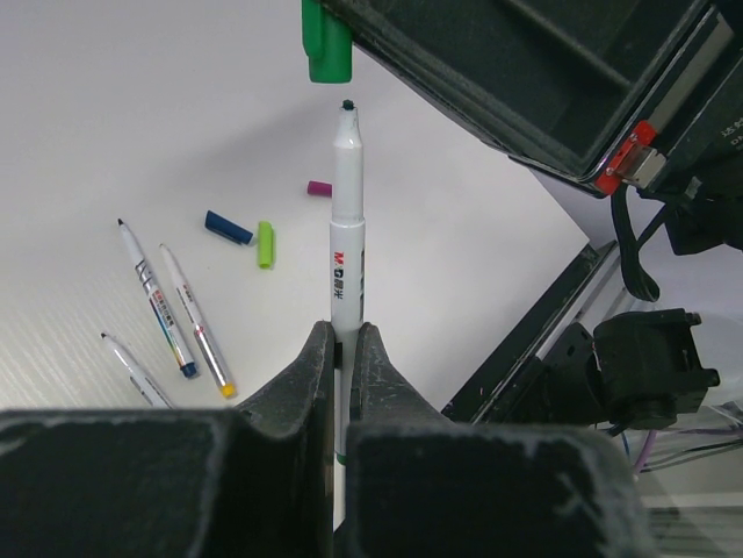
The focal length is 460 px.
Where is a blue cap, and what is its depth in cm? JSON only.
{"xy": [228, 227], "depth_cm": 38.0}
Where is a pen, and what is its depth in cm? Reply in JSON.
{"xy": [347, 221], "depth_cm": 12.0}
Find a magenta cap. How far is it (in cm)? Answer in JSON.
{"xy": [318, 187], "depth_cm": 44.2}
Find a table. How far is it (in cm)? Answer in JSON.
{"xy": [105, 105], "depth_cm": 38.7}
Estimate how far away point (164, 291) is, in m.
0.341
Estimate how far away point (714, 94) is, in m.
0.115
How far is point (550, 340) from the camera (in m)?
0.502
